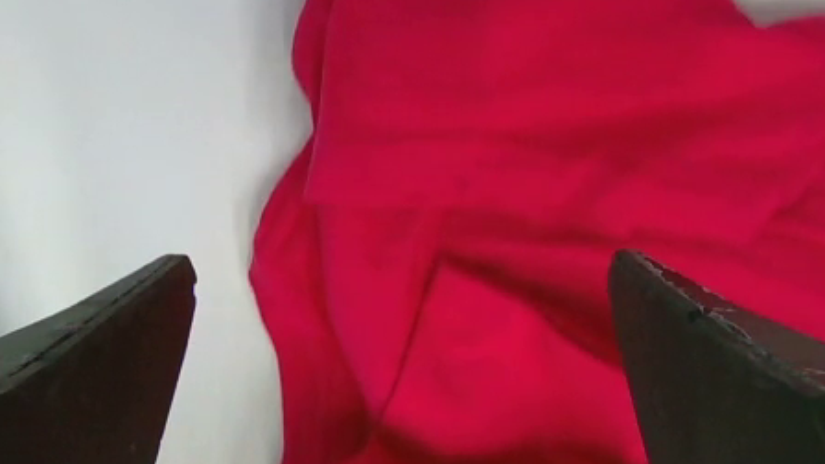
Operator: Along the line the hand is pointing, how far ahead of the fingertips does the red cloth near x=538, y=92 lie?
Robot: Approx. 3.7 inches.
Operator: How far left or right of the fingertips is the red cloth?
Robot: Something like 1.8 inches to the right.
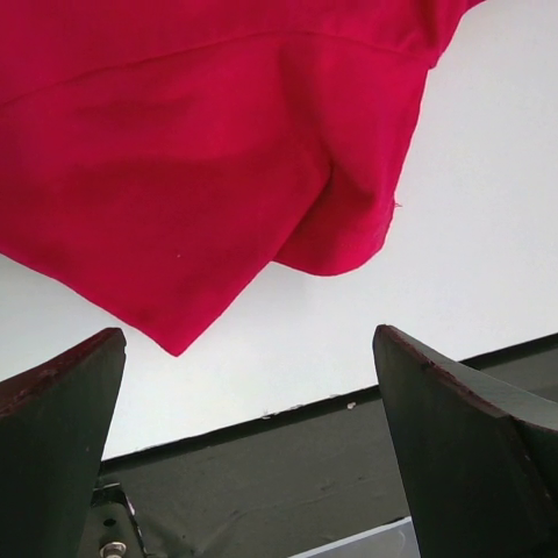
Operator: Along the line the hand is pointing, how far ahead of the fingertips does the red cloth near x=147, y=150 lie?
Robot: Approx. 2.3 inches.
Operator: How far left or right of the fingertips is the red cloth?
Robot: Something like 1.4 inches to the left.
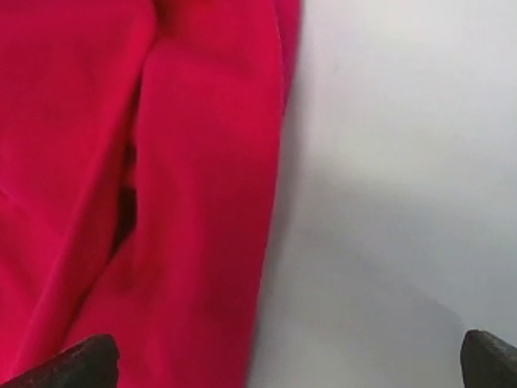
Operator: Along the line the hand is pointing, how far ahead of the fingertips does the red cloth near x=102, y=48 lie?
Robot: Approx. 3.4 inches.
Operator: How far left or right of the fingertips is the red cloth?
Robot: Something like 2.2 inches to the left.
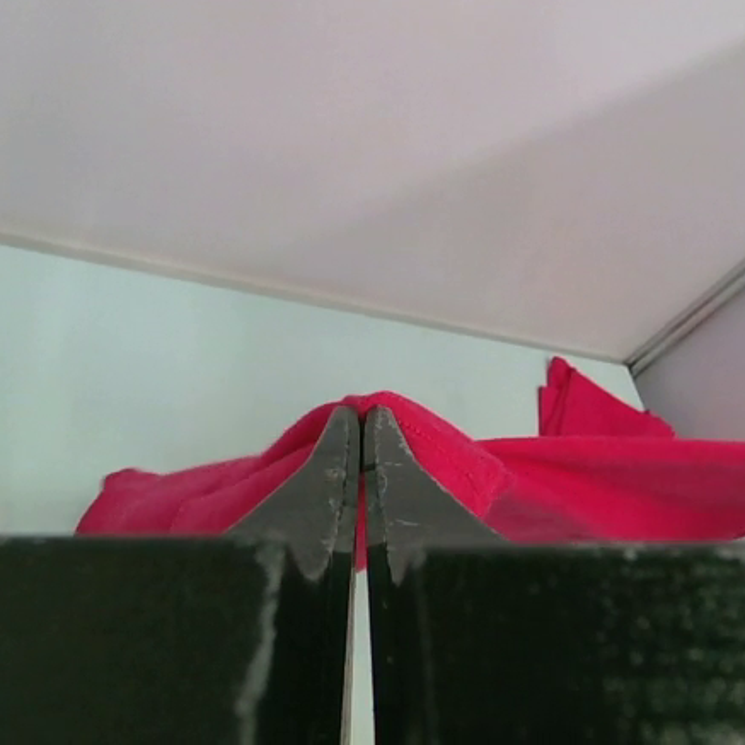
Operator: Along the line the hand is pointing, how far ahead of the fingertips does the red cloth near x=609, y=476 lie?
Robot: Approx. 1.1 inches.
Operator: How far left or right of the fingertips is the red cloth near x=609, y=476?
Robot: Something like 3.3 inches to the right.
